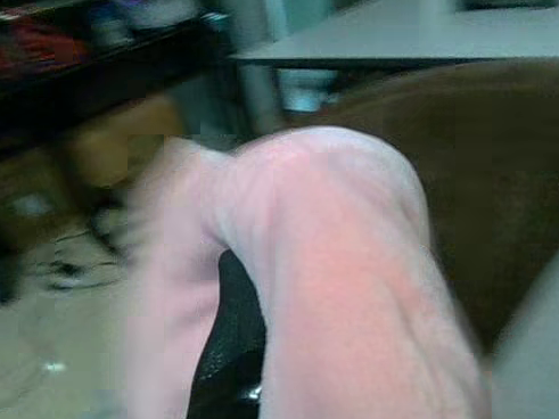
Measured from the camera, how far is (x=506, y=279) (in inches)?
21.51

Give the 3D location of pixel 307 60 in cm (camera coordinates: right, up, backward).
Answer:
(5.4, 28.4, -89.3)

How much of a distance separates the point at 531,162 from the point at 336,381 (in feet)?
1.797

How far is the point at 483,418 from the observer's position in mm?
59

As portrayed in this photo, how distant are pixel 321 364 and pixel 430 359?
0.014 metres

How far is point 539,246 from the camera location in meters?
0.514

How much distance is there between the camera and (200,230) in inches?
3.84

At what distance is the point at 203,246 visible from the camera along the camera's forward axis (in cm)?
9.9

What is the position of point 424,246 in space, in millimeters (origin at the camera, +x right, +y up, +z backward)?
(22, -6, -72)

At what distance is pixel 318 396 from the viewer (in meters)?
0.058

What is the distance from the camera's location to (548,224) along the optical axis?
0.506 metres

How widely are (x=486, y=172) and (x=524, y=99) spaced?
93mm

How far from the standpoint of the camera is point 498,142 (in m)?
0.555

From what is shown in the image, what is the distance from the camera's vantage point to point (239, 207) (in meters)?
0.074

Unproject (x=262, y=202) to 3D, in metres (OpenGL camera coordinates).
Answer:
(-0.003, 0.001, -0.071)

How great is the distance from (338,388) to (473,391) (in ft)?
0.057
